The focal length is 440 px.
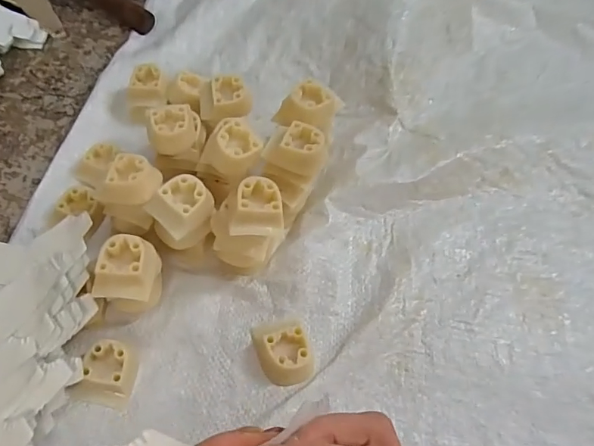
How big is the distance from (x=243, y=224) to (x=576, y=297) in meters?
0.286

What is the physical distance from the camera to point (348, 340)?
33.3 centimetres

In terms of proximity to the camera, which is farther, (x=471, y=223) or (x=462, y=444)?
(x=471, y=223)

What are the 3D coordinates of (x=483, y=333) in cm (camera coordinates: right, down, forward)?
(13.9, 8.5, 36.3)

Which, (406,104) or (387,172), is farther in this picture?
(406,104)

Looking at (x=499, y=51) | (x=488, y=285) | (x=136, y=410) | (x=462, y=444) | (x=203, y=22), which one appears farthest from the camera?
(x=499, y=51)

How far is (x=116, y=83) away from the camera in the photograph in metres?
0.415

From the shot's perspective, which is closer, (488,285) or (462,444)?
(462,444)

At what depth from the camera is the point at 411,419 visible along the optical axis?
1.047 feet

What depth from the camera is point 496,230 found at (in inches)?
16.59

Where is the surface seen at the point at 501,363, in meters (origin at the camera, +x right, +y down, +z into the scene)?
(0.148, 0.105, 0.354)

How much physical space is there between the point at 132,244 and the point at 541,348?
0.315 metres

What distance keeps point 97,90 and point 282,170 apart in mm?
212

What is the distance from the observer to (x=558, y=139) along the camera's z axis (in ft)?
1.570

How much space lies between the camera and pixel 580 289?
40.2 centimetres

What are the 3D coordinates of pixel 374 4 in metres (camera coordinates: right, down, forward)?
(0.075, -0.223, 0.474)

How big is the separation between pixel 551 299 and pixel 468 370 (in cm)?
10.2

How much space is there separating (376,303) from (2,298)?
0.895 ft

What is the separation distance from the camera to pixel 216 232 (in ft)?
1.037

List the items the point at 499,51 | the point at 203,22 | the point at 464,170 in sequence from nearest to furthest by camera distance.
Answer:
the point at 464,170
the point at 203,22
the point at 499,51

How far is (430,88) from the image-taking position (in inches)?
19.71

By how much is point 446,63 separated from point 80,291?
0.449 meters

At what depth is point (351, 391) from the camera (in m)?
0.319
